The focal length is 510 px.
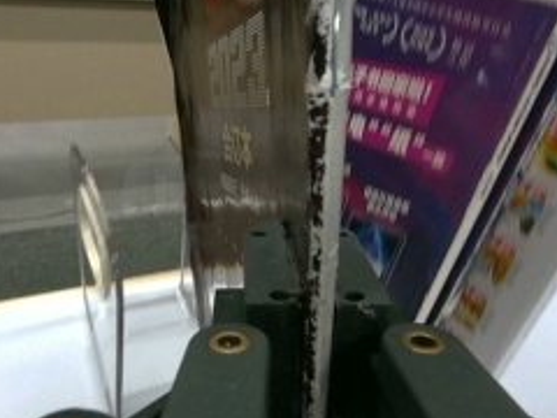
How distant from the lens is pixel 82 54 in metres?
1.42

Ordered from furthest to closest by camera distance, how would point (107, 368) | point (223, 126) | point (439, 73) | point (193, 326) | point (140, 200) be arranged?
1. point (140, 200)
2. point (193, 326)
3. point (107, 368)
4. point (439, 73)
5. point (223, 126)

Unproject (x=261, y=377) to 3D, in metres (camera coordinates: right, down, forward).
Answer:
(-0.002, 0.021, 0.063)

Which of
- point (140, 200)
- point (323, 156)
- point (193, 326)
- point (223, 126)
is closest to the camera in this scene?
point (323, 156)

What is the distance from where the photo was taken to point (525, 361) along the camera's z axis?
1.357 feet

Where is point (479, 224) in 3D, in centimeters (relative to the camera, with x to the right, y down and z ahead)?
(9.2, 0.7, 23.5)

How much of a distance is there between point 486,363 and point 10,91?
1444 mm

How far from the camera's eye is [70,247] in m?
1.50

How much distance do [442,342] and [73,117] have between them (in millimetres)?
1596

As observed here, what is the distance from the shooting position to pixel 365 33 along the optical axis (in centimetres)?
27.9

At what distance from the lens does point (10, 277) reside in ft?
4.43

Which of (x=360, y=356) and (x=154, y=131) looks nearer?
(x=360, y=356)

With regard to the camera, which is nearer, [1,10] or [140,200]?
[1,10]

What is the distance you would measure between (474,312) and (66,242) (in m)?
1.43

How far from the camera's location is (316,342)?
7.5 centimetres

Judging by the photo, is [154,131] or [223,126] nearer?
[223,126]

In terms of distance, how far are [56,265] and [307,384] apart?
1.50 metres

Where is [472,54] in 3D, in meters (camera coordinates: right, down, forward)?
(0.085, -0.068, 0.227)

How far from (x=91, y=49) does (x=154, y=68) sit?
191mm

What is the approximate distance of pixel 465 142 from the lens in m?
0.23

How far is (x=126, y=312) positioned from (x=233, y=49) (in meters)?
0.31

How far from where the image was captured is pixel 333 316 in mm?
79

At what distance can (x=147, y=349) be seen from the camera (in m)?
0.36
